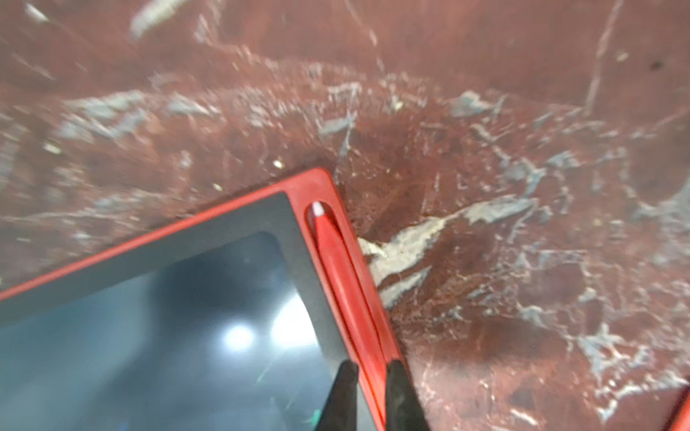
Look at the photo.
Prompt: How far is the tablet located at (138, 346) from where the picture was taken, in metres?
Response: 0.133 m.

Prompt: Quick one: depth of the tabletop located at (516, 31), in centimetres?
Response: 8.9 cm.

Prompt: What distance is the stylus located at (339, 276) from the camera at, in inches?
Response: That's 4.4 in.

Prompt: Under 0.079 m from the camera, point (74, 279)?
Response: nope

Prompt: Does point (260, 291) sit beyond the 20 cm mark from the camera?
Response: nope

